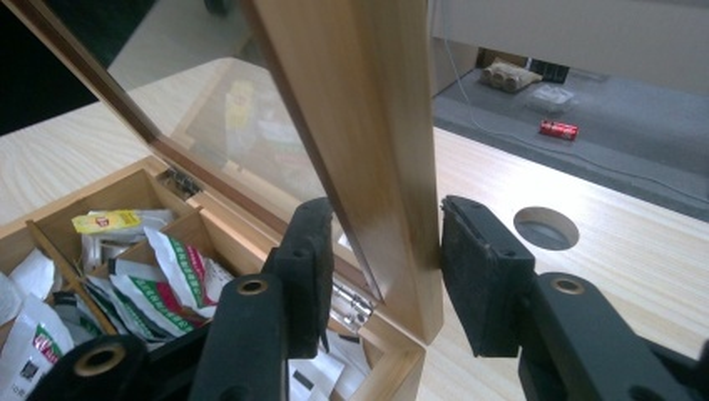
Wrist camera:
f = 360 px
Depth reading at the spot at pixel (303, 338) (cm)? Digits only. 7.5
What's the distance from my viewpoint to the spot at pixel (614, 201) (cm)? Digits only. 31.7
From this vantage point, how far off is the spot at pixel (27, 204) (cm)? Digits only. 33.3
Is it the case that the spot at pixel (604, 144) is closer to the camera than the spot at pixel (214, 194)? no
I'd like the distance from the camera to the spot at pixel (77, 281). Measure in cm. Digits only. 17.6
From the viewpoint of this shot, is the spot at pixel (641, 44) under 180 cm away? yes
